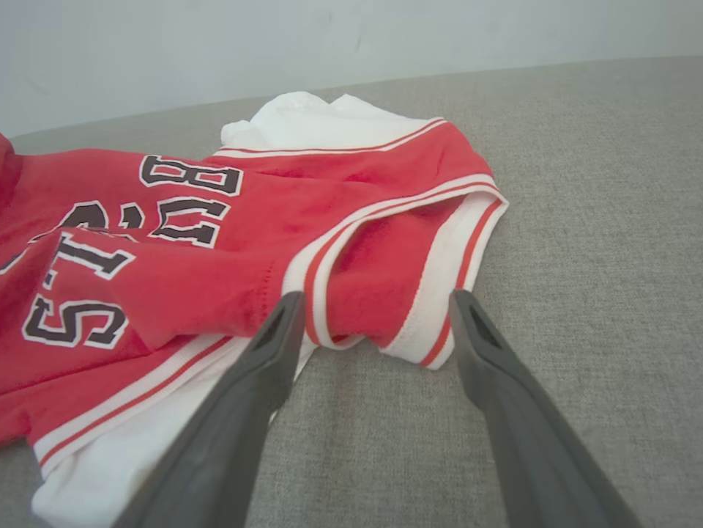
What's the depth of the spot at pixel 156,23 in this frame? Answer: 20.4 in
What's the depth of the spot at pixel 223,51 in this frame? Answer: 20.9 in
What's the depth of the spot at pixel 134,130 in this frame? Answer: 14.3 in
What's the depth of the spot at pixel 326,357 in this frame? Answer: 5.9 in
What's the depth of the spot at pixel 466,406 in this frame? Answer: 4.9 in
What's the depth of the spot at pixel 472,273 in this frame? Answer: 5.4 in
